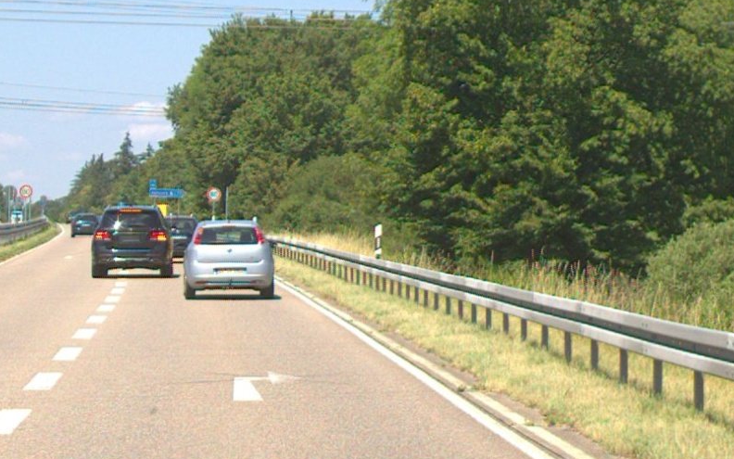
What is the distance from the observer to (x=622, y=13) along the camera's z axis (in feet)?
255

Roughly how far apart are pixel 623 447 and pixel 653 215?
187ft

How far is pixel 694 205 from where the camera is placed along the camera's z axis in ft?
260

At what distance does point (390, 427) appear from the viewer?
23.0 metres

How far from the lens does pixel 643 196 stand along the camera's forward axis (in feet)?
254

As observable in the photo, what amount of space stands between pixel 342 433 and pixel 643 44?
5690 cm

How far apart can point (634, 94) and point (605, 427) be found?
55.2 m

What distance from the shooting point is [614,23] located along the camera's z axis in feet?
254

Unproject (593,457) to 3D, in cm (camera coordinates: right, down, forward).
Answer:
(141, 141, 1982)

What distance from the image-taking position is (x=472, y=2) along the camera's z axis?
7882 cm

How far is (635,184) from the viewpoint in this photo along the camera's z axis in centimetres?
7703

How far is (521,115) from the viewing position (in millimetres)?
79128

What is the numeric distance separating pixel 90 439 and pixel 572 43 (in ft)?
184

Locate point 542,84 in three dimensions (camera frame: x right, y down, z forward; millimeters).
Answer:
(4302, -3507, 78050)

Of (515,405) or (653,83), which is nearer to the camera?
(515,405)

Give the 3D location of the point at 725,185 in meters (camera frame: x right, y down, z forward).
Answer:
(8.90, -1.06, 79.36)

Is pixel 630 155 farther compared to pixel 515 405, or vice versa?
pixel 630 155

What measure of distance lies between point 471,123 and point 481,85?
3.50 ft

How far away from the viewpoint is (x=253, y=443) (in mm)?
21294

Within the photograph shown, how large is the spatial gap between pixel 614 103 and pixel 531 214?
3368 millimetres
